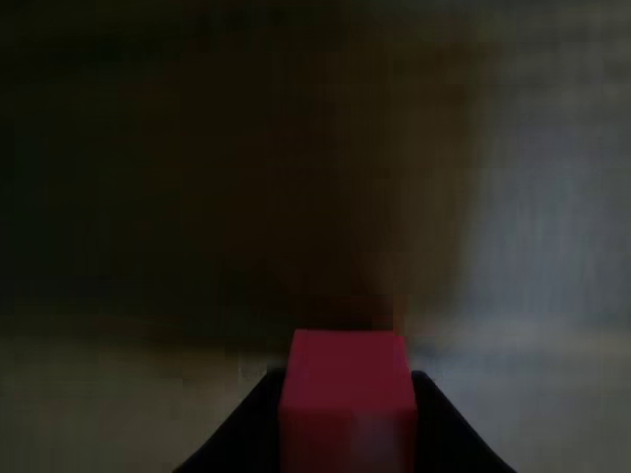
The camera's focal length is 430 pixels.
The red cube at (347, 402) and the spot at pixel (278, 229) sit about 42 mm from each other.
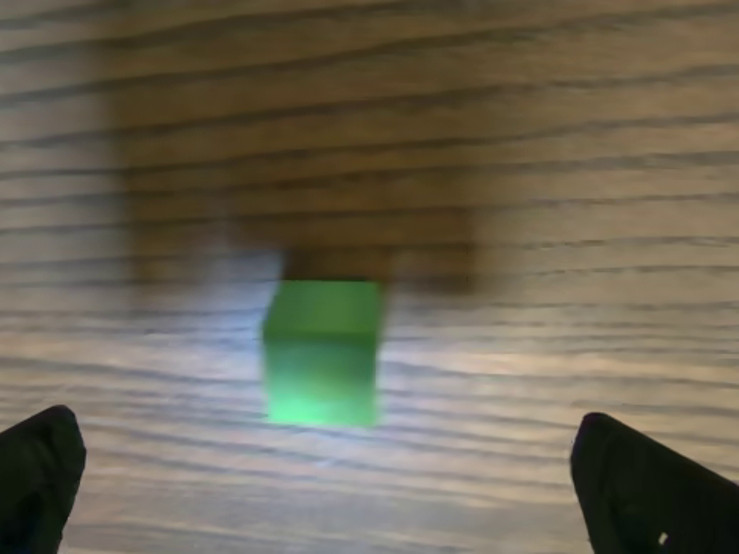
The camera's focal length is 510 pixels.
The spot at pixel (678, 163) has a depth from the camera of 126 mm.
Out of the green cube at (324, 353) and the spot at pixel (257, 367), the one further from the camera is the spot at pixel (257, 367).
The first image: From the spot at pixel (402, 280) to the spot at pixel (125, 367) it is 80 mm.
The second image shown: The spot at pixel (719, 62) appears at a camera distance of 119 mm.
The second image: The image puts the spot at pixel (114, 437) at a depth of 150 mm.
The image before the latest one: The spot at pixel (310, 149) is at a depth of 93 mm.
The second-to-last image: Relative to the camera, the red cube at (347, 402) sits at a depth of 78 mm.
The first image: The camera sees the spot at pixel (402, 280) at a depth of 107 mm.
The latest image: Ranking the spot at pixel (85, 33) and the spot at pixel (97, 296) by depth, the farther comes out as the spot at pixel (97, 296).
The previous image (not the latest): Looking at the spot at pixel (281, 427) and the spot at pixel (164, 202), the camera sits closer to the spot at pixel (281, 427).
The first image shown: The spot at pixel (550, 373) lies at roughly 116 mm from the camera.
